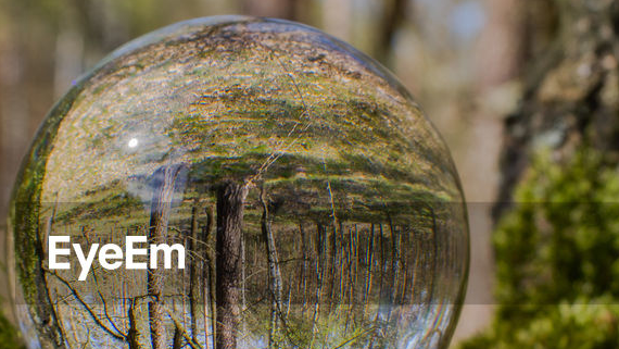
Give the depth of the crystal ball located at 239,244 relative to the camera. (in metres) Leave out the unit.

0.140

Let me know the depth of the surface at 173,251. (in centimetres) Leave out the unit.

14.1

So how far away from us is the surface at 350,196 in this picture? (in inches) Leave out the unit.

5.6

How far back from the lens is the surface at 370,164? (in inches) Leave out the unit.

5.7

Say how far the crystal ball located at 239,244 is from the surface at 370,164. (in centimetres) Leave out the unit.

2.5

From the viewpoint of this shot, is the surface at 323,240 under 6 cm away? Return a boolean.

false

